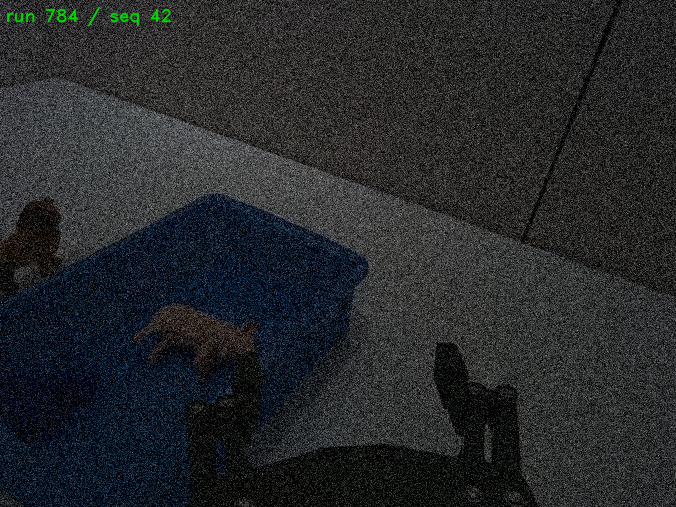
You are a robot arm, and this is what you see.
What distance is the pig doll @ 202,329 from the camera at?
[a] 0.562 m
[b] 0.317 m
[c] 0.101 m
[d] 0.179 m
[b]
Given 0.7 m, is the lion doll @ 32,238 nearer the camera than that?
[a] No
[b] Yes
[b]
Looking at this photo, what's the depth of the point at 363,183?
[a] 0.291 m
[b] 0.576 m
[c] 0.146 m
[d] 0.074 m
[b]
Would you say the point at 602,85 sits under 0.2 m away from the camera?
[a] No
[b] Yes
[a]
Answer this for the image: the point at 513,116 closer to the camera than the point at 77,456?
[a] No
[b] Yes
[a]
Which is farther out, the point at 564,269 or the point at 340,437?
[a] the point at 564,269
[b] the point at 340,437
[a]
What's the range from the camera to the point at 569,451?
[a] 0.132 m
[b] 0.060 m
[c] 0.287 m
[c]
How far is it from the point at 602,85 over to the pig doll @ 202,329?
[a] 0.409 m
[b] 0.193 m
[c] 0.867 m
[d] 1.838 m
[a]
